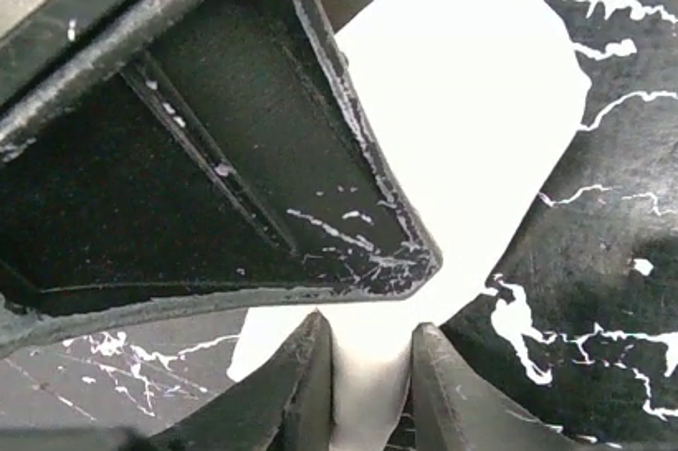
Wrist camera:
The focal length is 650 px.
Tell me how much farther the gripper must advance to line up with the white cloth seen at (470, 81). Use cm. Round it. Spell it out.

five centimetres

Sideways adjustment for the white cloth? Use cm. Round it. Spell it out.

two centimetres right

